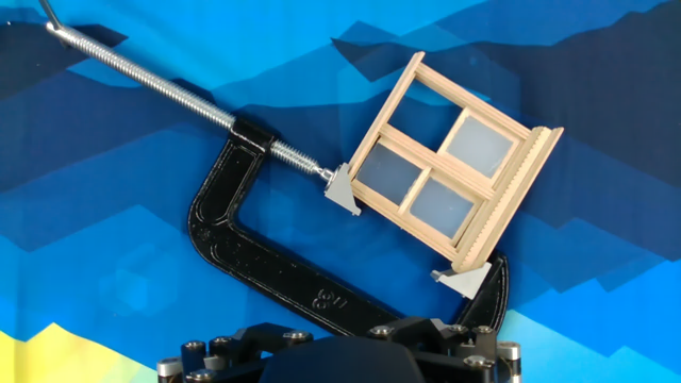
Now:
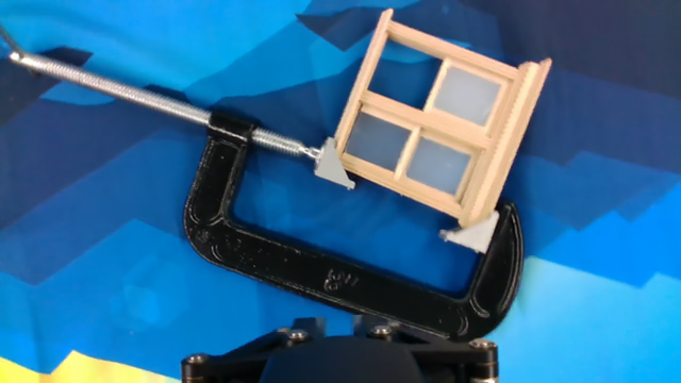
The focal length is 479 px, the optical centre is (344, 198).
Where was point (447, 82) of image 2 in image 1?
[463, 130]
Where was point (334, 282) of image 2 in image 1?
[323, 301]
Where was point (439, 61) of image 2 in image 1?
[460, 109]
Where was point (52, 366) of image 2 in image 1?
[29, 335]
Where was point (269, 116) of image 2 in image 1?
[289, 130]
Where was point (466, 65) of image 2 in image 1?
[484, 118]
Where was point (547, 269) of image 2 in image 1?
[525, 324]
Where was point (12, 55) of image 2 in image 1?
[47, 24]
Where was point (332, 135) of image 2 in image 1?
[347, 161]
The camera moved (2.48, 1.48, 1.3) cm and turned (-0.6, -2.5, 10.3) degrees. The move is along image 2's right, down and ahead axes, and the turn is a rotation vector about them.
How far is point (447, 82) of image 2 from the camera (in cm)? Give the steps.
In image 1: (463, 130)
Lens distortion: small
With the camera's turn undone = (463, 130) rotated by (0.6, 2.5, -10.3) degrees = (471, 102)
Disparity in x = 471 - 447 = 24 px
Pixels from centre = 471 - 344 = 127 px
Depth = (focal length * move right - pixels from centre * move ahead) / disparity = (479 * 2.48 - 127 * 1.3) / 24 = (1187.92 - 165.1) / 24 = 1022.82 / 24 = 42.6 cm
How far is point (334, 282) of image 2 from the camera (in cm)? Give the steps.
In image 1: (323, 301)
Lens distortion: small
With the camera's turn undone = (323, 301) rotated by (0.6, 2.5, -10.3) degrees = (362, 296)
Disparity in x = 362 - 334 = 28 px
Pixels from centre = 362 - 344 = 18 px
Depth = (focal length * move right - pixels from centre * move ahead) / disparity = (479 * 2.48 - 18 * 1.3) / 28 = (1187.92 - 23.4) / 28 = 1164.52 / 28 = 41.6 cm
